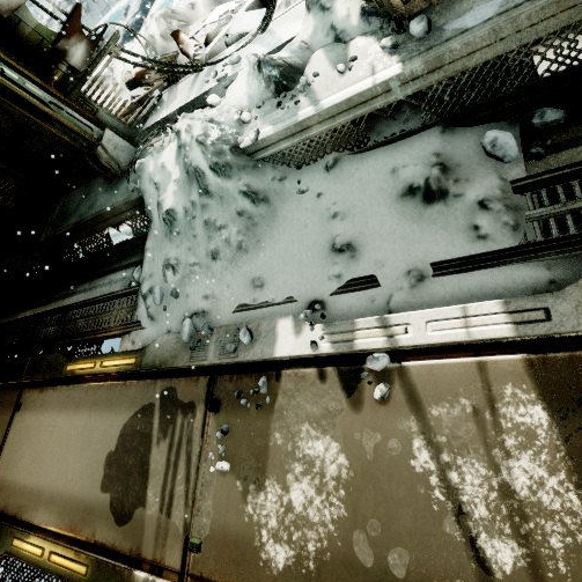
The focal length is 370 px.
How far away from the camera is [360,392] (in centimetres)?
246

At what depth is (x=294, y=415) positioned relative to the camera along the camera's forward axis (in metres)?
2.70

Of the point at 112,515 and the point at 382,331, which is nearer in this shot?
the point at 382,331

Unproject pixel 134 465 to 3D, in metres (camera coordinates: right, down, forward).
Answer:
(-1.38, 1.53, 3.47)

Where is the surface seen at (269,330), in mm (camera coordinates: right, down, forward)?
(-172, 301, 3025)

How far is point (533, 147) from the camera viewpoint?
2.26 m

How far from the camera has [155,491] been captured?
3.23m

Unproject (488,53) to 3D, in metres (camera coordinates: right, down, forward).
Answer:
(1.32, -1.59, 2.30)

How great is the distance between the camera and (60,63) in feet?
13.4

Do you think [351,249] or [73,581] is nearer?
[351,249]

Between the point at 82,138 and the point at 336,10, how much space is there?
332 cm

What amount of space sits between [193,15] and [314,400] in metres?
6.64

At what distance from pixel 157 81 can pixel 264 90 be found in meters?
2.96

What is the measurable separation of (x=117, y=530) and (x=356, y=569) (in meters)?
2.21

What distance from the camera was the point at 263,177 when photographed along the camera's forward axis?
11.1ft

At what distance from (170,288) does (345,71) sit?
2638 millimetres

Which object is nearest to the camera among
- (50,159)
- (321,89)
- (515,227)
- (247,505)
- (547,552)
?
(547,552)

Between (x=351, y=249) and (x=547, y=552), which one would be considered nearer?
(x=547, y=552)

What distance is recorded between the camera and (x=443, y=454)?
2082 mm

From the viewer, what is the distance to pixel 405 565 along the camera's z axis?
204 centimetres

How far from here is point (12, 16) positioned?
379 cm

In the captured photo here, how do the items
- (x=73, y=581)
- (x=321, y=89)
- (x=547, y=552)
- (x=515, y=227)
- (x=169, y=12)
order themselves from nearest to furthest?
(x=547, y=552) → (x=515, y=227) → (x=321, y=89) → (x=73, y=581) → (x=169, y=12)

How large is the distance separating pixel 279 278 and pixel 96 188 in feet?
11.5
